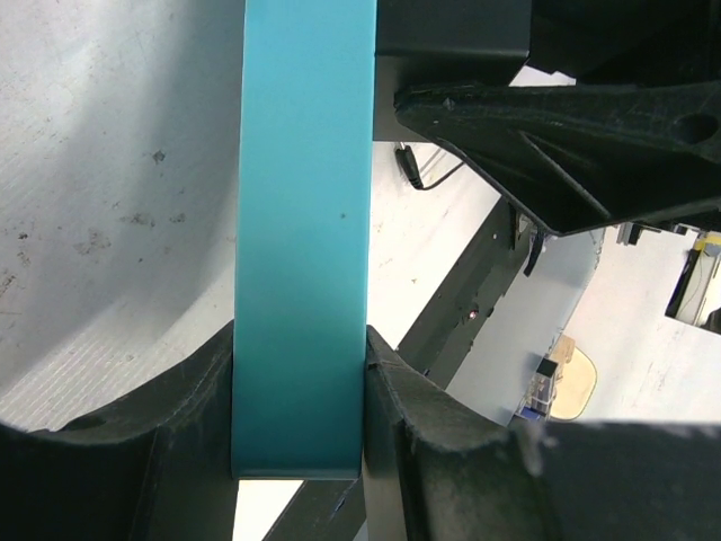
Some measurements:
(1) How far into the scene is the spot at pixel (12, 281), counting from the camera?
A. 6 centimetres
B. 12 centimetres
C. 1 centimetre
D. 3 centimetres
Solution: B
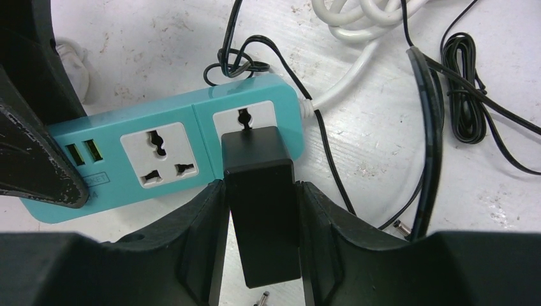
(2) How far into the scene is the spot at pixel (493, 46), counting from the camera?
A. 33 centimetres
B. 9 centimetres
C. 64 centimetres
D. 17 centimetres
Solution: D
